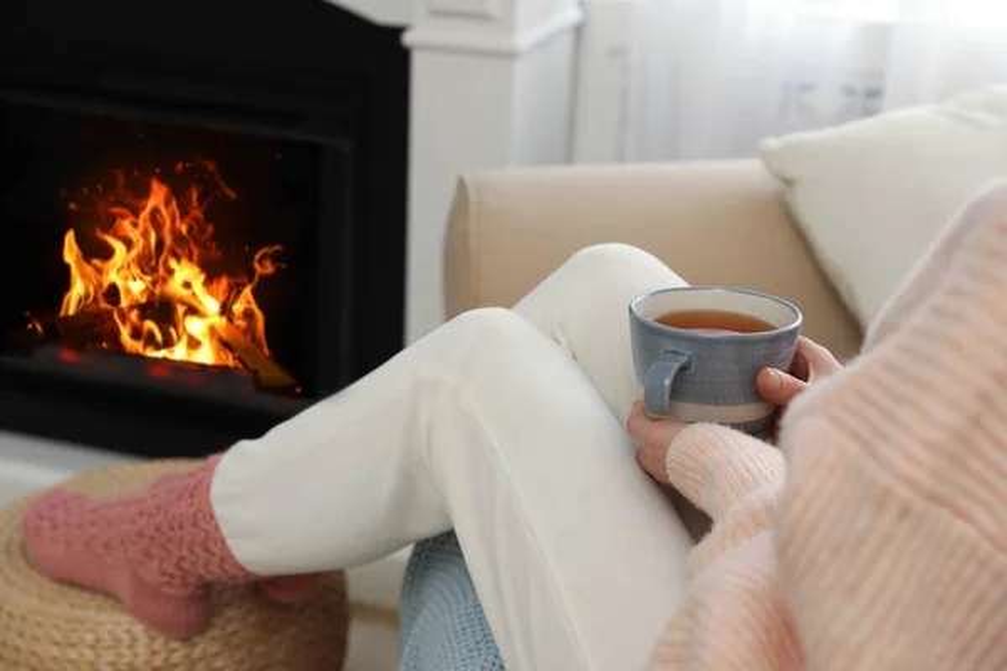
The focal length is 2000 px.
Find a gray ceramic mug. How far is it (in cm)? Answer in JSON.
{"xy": [710, 356], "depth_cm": 136.3}
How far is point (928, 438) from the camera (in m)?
1.037
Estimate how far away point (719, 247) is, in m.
1.810
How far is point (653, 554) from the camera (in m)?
1.373
